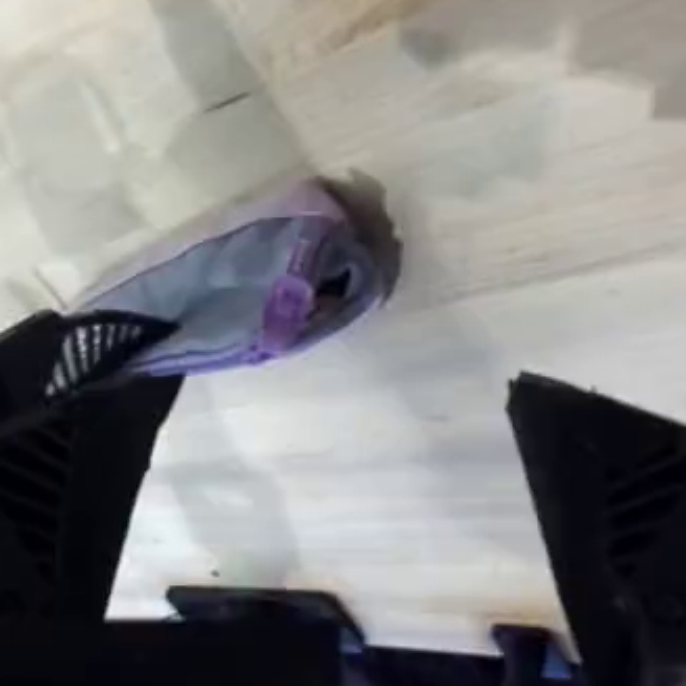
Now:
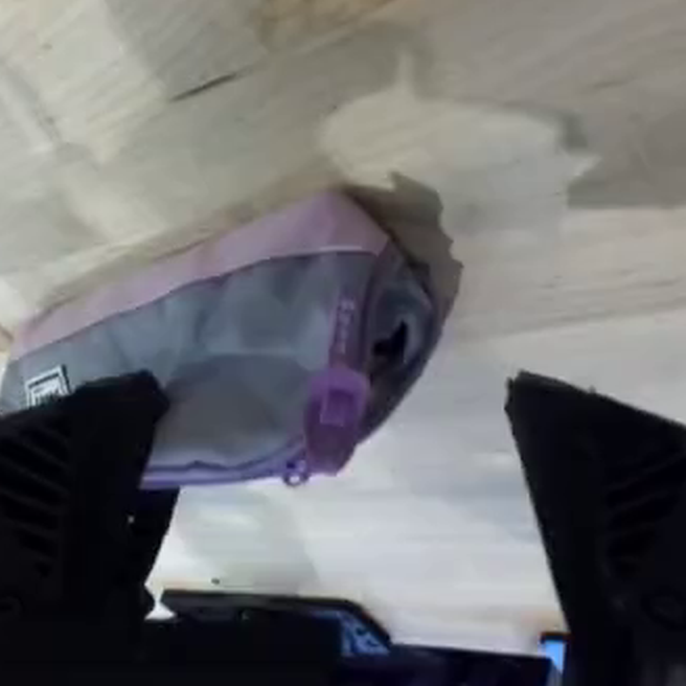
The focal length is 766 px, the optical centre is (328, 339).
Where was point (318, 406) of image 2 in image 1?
[275, 309]
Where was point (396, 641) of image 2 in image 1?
[369, 639]
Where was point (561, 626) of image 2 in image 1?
[507, 620]
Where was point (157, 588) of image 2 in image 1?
[162, 584]
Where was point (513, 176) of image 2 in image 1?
[431, 171]
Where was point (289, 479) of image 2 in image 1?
[251, 364]
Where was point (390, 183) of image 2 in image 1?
[349, 176]
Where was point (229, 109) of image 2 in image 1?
[242, 119]
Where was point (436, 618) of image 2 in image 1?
[401, 613]
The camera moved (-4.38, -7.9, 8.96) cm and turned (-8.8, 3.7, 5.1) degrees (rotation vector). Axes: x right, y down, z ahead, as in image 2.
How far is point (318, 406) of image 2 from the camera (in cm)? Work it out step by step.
Match in image 1: (275, 309)
Lens distortion: small
Corrected for the turn = (275, 309) rotated by (8.8, -3.7, -5.1) degrees = (216, 196)
Parallax in y = 196 − 406 = -210 px
Pixels from centre = 196 − 339 = -143 px
Depth = (focal length × move down − pixels from centre × move ahead) / parallax = (766 × (-7.9) − (-143) × 8.96) / (-210) = (-6051.4 − (-1281.28)) / (-210) = -4770.12 / (-210) = 22.7 cm
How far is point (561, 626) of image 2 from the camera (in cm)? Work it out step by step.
Match in image 1: (507, 620)
Lens distortion: small
Corrected for the turn = (507, 620) rotated by (8.8, -3.7, -5.1) degrees = (467, 476)
Parallax in y = 476 − 626 = -150 px
Pixels from centre = 476 − 339 = 137 px
Depth = (focal length × move down − pixels from centre × move ahead) / parallax = (766 × (-7.9) − 137 × 8.96) / (-150) = (-6051.4 − 1227.52) / (-150) = -7278.92 / (-150) = 48.5 cm
